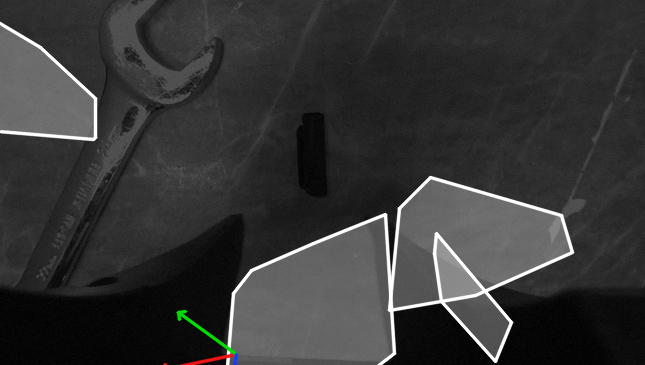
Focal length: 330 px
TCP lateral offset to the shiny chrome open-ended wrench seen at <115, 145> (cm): left 9.2
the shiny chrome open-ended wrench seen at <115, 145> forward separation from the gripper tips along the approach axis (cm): 3.0
